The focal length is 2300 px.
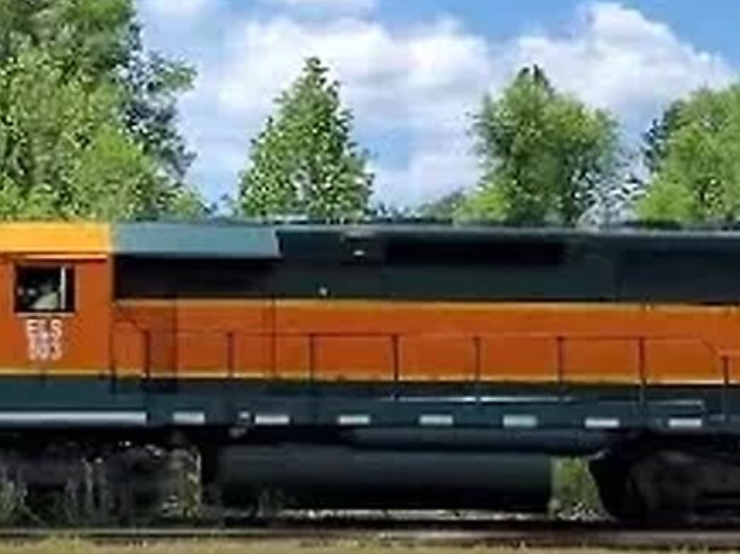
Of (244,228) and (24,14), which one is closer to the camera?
(244,228)

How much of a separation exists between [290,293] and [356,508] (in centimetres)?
272

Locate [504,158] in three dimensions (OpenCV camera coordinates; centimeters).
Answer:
(373, -331, 6497)

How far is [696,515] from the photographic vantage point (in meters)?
27.9

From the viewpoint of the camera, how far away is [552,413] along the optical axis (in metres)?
27.5

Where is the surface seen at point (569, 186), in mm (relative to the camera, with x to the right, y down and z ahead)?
(5517, -2547, 65040)

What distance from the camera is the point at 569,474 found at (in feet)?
100.0

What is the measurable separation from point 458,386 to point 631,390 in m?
2.10

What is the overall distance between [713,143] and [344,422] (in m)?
44.1

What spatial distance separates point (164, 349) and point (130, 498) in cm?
181

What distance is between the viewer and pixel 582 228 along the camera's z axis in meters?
28.1

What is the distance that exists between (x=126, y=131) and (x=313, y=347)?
86.8 ft

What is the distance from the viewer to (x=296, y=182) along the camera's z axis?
161ft

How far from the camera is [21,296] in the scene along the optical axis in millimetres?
26830

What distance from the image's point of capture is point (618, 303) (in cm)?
2794

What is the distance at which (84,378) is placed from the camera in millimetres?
26787

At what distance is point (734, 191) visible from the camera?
6545cm

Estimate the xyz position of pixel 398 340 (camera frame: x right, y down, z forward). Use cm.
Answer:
(33, 75, 2742)

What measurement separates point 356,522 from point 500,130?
38.4 m
